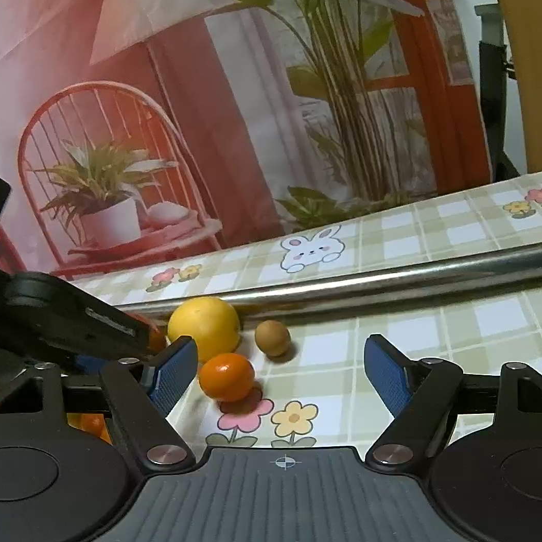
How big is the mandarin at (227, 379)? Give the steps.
Real span ≈ 3.5 cm
Endpoints: (217, 355), (237, 402)
Span in pixels = √((237 − 217)² + (402 − 355)²) = 51 px
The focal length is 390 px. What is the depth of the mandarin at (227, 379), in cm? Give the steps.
Distance from the camera = focal length × real span ÷ span in pixels = 390 × 3.5 ÷ 51 = 26.8 cm
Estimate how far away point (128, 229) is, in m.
0.72
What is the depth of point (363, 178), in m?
0.62
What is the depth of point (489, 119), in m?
0.75
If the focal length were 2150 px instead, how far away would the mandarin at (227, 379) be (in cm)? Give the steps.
Distance from the camera = focal length × real span ÷ span in pixels = 2150 × 3.5 ÷ 51 = 147.5 cm
